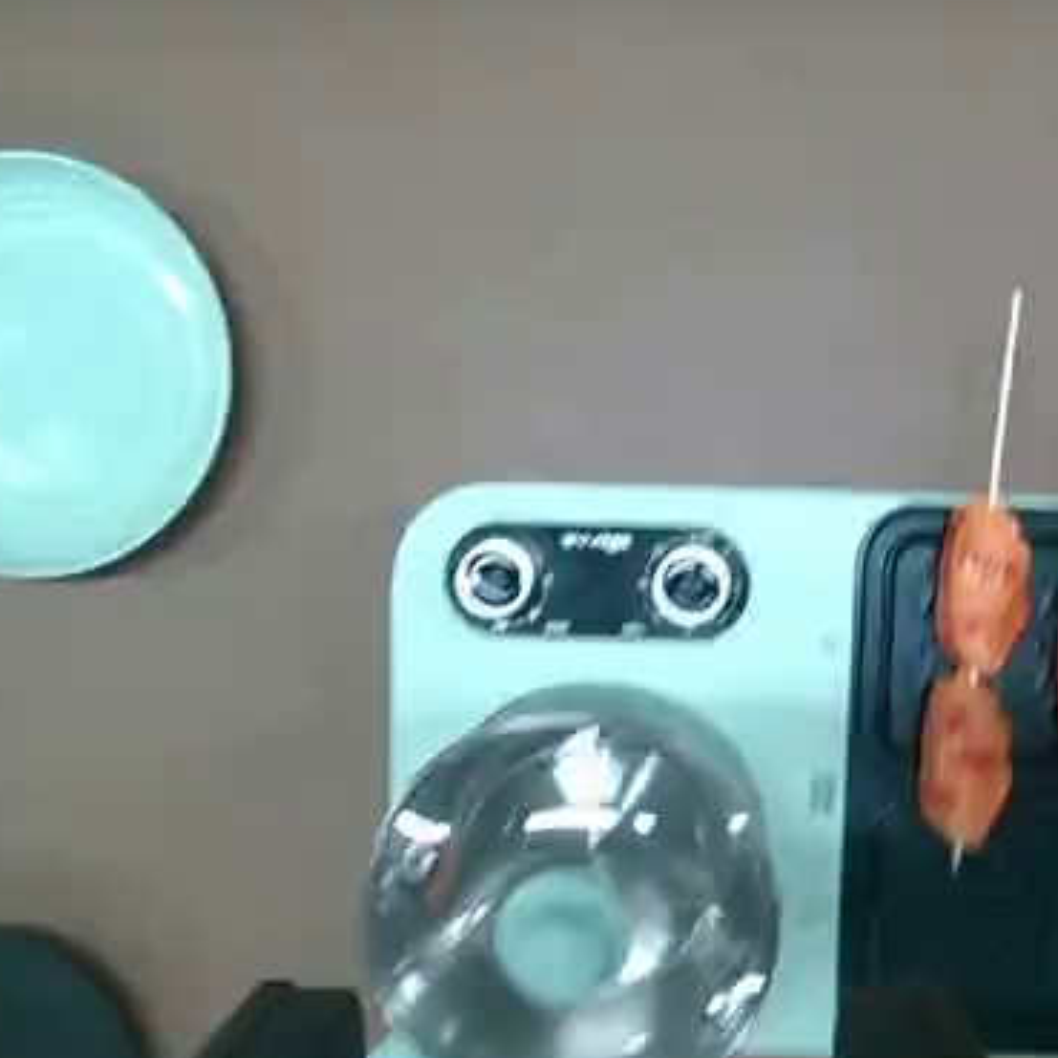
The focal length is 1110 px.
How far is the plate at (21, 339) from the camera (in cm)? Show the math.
True span: about 20.1 cm
Edge pixels: (24, 153), (24, 577)
Span in the image = 577 - 153 = 424 px
Depth = focal length * true span / span in the image = 1110 * 20.1 / 424 = 52.6 cm
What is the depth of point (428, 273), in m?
0.537
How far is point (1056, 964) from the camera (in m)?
0.510
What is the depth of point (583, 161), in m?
0.530
